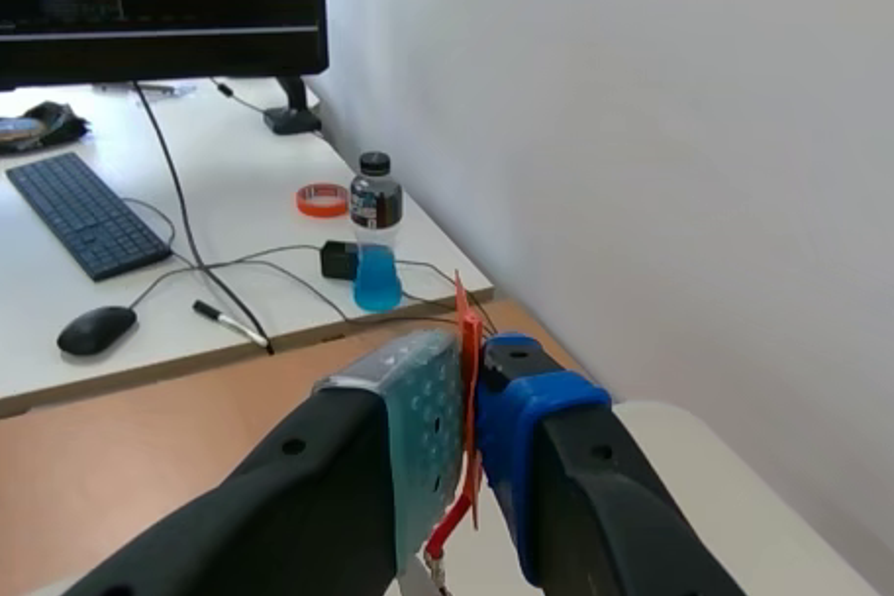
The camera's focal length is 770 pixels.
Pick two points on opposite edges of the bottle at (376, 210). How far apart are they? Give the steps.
Physical span: about 22.6 cm
Edge pixels: (376, 151), (376, 310)
Span in pixels = 310 - 151 = 159 px
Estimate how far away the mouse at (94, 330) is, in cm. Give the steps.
Physical span: about 9.5 cm
Edge pixels: (64, 351), (129, 308)
Span in pixels = sqrt((129 - 64)^2 + (351 - 308)^2) = 78 px
Depth = focal length * physical span / span in pixels = 770 * 9.5 / 78 = 93.8 cm
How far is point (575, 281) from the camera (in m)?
1.021
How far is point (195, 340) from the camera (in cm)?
99.1
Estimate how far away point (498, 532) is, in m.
0.544
